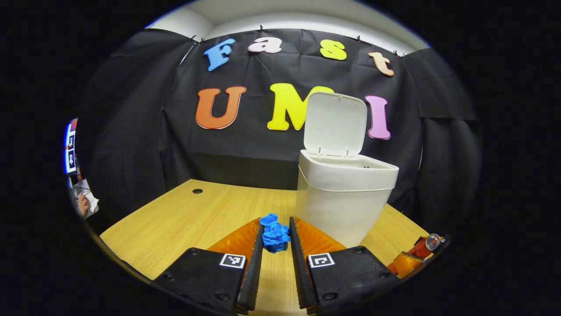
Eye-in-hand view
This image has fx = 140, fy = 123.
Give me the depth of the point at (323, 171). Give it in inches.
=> Around 7.6 in.
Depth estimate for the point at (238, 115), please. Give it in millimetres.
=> Around 655 mm.
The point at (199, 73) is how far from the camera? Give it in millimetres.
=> Around 590 mm.
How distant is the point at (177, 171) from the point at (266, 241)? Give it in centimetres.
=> Around 83.9 cm.
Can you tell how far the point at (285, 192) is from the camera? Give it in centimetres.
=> Around 65.2 cm.
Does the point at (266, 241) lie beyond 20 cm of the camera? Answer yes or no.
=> No.
